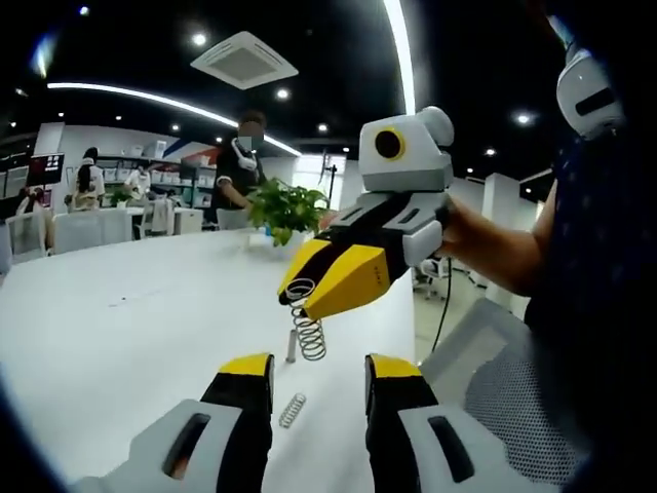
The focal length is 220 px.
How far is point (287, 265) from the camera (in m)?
0.820
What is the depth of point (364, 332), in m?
0.429
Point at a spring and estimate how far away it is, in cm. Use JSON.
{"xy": [288, 415], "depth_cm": 20.4}
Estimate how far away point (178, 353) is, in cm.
25.3
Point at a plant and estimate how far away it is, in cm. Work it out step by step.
Location: (283, 207)
Edges: (274, 245), (291, 187)
Size in pixels = sqrt((291 - 274)**2 + (245 - 187)**2) = 60 px
True size ~ 23.7 cm
Distance from the camera = focal length * true size / size in pixels = 220 * 23.7 / 60 = 86.9 cm
